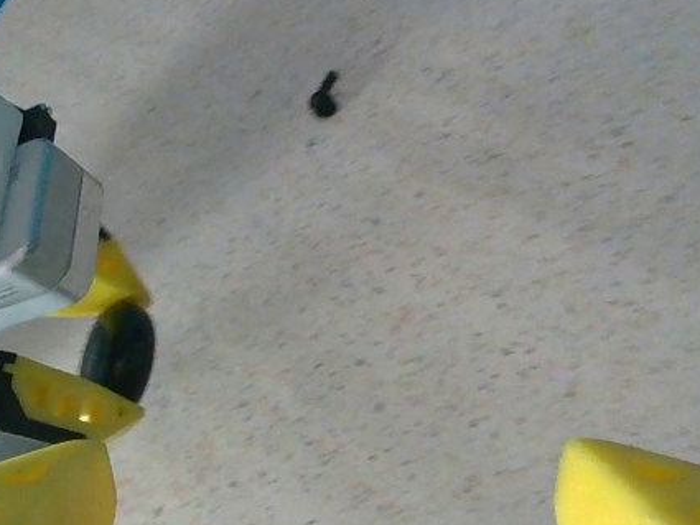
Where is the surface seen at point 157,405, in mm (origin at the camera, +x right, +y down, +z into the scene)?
(-110, 82, 367)

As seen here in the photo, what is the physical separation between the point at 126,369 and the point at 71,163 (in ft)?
0.334

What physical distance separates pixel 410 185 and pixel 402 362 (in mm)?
94

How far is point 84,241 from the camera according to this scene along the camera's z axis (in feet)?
0.550

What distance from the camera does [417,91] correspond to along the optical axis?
0.357m

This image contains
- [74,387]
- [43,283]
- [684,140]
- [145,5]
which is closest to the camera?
[43,283]

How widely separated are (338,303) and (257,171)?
0.353 ft

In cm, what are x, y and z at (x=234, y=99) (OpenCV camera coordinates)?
(-7.7, -10.9, 42.3)

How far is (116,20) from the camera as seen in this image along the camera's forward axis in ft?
1.715

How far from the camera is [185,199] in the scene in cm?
41.2

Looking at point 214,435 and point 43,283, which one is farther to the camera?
point 214,435

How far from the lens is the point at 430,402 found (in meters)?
0.297

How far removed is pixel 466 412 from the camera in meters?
0.288

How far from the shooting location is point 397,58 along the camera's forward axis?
37.2 cm

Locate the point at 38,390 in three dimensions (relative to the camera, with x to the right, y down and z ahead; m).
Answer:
(-0.102, 0.042, 0.209)

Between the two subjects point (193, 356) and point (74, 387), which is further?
point (193, 356)

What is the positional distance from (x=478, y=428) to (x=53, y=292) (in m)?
0.191

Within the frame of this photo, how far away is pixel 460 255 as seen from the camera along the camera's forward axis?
0.314 metres

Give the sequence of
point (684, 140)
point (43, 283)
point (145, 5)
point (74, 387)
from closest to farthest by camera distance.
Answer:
point (43, 283) < point (74, 387) < point (684, 140) < point (145, 5)

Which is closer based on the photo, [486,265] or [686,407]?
[686,407]

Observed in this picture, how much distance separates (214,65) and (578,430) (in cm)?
33.0

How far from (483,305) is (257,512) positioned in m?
0.148

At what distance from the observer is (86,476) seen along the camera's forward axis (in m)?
0.085
